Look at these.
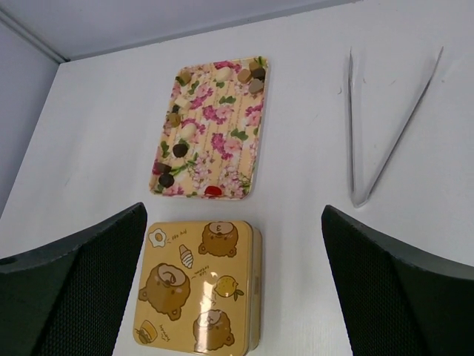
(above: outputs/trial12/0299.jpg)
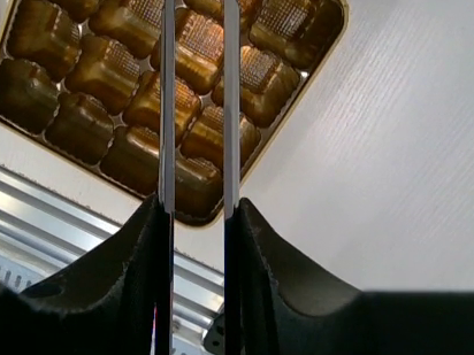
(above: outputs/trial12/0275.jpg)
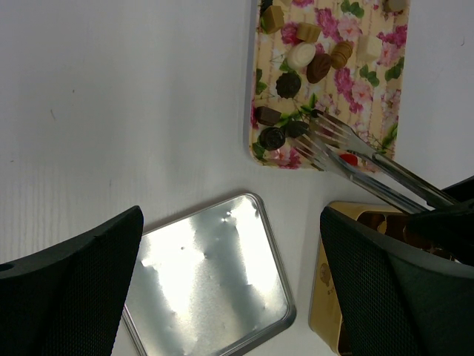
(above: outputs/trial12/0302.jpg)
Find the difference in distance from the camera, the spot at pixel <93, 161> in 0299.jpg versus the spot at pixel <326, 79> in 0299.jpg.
14.9 cm.
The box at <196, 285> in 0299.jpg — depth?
41.3 cm.
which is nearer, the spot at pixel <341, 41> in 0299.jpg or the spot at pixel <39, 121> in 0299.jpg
The spot at pixel <341, 41> in 0299.jpg.
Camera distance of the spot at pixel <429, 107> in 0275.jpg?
31.7 cm.
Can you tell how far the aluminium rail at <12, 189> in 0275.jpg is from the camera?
38.4 cm.
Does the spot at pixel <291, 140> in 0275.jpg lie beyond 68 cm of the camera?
No.
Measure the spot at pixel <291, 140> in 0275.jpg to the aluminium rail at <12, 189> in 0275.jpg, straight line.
24.5 cm.
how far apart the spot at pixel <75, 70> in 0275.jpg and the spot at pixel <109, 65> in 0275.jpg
2.3 cm.
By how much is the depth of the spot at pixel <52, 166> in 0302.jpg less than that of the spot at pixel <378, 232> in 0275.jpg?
9.5 cm.
